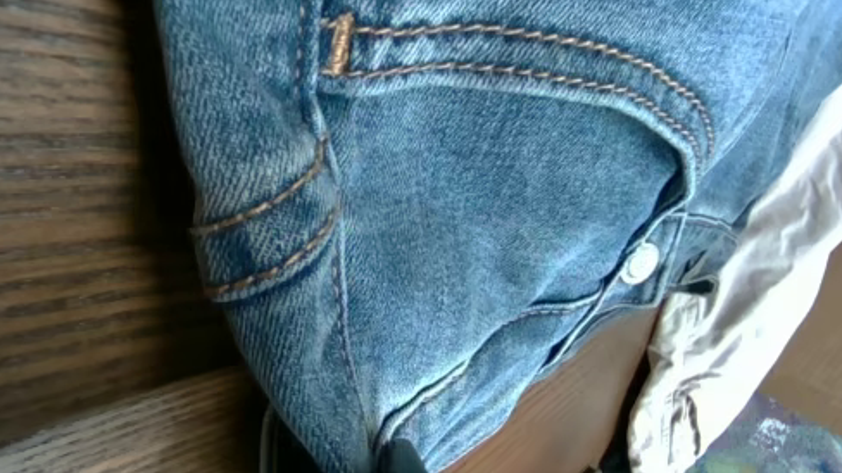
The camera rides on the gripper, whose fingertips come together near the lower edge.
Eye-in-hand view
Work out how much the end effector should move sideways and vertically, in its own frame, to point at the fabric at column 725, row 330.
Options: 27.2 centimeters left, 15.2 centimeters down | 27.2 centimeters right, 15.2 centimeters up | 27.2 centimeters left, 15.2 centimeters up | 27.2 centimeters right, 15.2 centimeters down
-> 27.2 centimeters right, 15.2 centimeters down
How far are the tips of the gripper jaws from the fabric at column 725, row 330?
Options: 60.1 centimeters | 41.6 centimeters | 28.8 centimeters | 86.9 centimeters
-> 41.6 centimeters
